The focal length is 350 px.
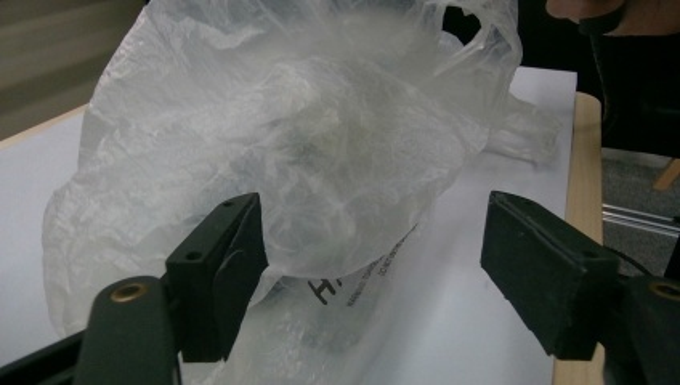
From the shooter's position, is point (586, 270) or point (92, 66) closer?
point (586, 270)

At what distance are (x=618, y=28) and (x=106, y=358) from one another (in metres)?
0.33

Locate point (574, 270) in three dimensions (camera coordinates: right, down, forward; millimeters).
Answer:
(42, 14, 61)

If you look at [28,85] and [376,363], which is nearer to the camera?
[376,363]

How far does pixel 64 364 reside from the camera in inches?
2.37

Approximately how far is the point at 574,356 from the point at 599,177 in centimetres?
27.2

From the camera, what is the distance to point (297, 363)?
0.16 metres

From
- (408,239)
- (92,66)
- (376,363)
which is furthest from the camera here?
(92,66)

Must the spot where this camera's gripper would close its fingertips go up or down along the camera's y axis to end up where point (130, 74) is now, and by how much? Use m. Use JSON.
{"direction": "up", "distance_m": 0.063}

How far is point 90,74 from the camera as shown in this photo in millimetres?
1338

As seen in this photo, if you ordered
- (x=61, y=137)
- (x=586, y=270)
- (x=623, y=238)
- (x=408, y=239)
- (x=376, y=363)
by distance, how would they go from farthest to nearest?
(x=623, y=238)
(x=61, y=137)
(x=408, y=239)
(x=376, y=363)
(x=586, y=270)

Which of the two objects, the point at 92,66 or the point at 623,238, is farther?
the point at 92,66

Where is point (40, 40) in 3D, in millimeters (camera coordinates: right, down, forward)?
(-1025, -520, 1183)

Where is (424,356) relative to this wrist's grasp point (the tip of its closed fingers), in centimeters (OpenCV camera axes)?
(3.2, 7.3, 5.7)

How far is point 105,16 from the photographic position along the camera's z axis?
1.32 metres

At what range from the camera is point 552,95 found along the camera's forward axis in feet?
1.19

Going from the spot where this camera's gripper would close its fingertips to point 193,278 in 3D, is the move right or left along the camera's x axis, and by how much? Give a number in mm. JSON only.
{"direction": "left", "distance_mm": 39}

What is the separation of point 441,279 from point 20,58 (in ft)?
5.11

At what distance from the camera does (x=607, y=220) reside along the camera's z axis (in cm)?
114.6

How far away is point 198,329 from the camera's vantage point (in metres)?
0.07

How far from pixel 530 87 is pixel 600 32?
137mm

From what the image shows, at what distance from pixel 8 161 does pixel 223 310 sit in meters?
0.39

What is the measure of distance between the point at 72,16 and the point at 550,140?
1.59 metres

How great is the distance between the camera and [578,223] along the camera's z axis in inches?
9.55

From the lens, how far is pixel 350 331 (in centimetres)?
17.6

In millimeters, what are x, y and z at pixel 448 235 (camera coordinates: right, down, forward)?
(71, 28, 229)

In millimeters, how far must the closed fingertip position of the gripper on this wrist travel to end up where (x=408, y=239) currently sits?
120
